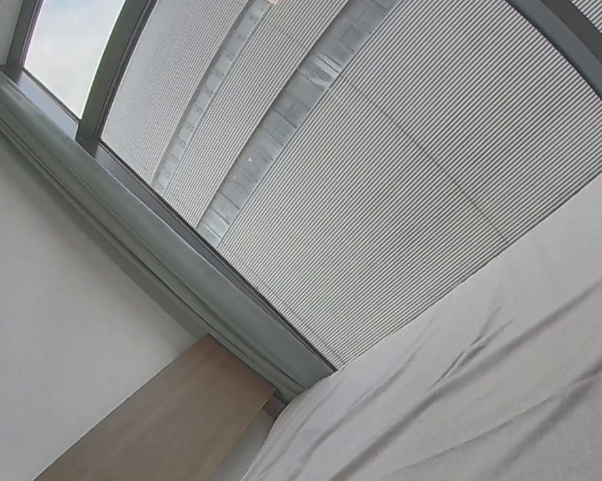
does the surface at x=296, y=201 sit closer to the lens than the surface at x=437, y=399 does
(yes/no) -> no
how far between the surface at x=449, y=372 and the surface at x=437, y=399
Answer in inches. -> 2.7
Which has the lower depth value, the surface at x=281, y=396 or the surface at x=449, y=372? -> surface at x=449, y=372
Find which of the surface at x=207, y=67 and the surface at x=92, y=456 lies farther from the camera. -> surface at x=207, y=67
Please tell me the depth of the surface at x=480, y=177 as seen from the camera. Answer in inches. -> 41.3
